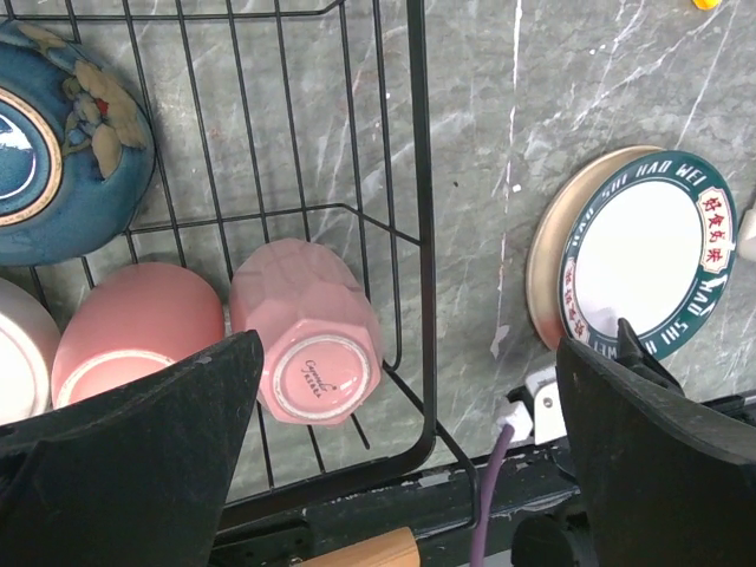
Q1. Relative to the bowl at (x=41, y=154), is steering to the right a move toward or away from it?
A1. away from

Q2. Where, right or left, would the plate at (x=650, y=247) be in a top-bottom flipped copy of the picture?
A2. right

